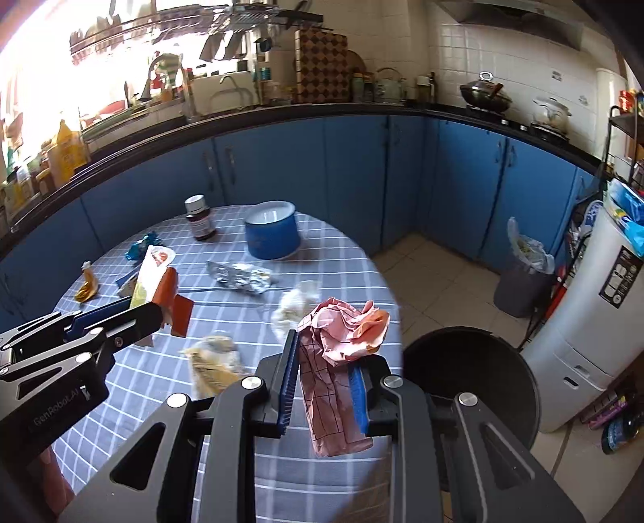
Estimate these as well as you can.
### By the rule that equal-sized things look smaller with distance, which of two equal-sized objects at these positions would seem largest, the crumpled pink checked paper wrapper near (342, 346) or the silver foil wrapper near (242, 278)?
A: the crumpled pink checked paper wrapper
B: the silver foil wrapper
A

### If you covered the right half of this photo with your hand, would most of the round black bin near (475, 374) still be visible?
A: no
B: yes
A

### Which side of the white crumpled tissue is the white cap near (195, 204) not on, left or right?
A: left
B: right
B

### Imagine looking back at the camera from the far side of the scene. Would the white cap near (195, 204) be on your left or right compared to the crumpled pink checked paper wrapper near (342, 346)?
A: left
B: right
B

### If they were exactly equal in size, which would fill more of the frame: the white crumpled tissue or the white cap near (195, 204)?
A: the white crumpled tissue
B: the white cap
A

